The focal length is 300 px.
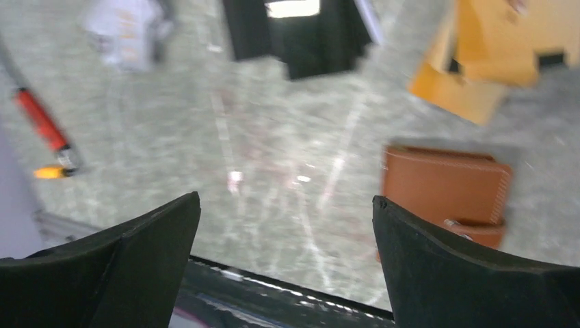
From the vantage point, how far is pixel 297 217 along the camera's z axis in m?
0.296

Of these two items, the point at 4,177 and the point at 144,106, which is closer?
the point at 144,106

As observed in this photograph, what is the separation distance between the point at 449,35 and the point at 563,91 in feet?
0.238

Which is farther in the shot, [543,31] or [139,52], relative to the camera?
[139,52]

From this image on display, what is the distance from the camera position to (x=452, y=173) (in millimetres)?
201

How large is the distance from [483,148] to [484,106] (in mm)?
30

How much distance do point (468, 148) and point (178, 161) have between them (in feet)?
0.966

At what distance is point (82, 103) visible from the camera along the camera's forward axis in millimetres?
391

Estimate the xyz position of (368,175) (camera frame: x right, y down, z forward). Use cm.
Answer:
(6.1, 1.0, 24.5)

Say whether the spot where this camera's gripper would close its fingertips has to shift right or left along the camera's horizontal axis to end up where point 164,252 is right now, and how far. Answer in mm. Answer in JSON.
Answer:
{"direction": "left", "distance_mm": 43}

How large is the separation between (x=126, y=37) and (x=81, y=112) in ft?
0.581

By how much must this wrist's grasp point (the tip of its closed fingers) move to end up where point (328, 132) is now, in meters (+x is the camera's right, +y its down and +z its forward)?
(0.033, -0.043, 0.099)

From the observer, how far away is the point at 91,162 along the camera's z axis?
17.16 inches

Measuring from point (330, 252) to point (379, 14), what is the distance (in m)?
0.214

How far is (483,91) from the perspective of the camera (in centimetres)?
18.7

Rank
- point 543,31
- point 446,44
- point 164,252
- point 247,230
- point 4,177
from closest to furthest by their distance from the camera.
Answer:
point 164,252 < point 543,31 < point 446,44 < point 247,230 < point 4,177

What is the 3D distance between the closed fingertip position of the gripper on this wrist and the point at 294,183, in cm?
13.4

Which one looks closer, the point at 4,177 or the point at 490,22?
the point at 490,22

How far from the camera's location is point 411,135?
21.9 centimetres

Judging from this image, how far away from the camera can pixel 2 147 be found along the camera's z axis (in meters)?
0.549

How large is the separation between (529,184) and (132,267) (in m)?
0.232

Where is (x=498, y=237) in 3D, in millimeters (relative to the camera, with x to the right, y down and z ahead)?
(139, 51, 202)

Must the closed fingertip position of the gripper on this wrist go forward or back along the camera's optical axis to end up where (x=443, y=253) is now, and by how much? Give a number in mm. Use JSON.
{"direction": "back", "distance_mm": 73}

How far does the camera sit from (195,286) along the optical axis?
1.408ft

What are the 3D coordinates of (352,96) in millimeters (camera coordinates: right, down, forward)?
(44, -51, 228)

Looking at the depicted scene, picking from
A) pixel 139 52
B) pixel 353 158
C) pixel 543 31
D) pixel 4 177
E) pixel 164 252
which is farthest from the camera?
pixel 4 177

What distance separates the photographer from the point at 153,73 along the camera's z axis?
1.026 ft
